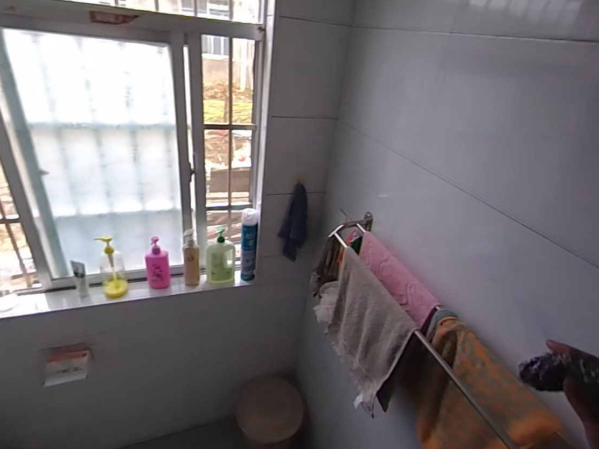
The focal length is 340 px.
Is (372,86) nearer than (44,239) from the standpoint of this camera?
Yes

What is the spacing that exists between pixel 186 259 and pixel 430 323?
39.50 inches

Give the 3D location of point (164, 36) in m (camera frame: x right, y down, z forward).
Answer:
(-0.437, -0.610, 1.091)

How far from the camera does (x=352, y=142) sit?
1.170m

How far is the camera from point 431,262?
0.884 meters

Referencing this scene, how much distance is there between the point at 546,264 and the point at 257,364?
4.943ft

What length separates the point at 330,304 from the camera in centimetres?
125.3

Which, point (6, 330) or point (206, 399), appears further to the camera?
point (206, 399)

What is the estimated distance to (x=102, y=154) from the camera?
122.1 cm

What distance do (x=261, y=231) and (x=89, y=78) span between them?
0.800m

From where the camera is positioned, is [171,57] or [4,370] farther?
[4,370]

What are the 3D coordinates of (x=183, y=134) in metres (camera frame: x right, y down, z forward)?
(-0.430, -0.334, 1.248)

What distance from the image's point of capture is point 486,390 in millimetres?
657

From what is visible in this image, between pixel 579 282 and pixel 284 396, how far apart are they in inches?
61.80

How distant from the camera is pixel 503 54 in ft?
2.140

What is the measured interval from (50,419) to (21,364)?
0.312 meters

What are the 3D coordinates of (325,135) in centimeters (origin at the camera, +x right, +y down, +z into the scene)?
(9.9, -34.2, 129.9)

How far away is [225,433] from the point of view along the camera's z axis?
177.6 centimetres

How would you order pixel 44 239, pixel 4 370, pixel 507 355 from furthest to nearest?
pixel 4 370, pixel 44 239, pixel 507 355

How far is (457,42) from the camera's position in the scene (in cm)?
75.6

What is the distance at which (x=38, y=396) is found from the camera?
4.932ft

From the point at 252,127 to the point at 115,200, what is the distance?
2.014 ft

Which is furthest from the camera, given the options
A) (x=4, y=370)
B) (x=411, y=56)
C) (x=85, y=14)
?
(x=4, y=370)
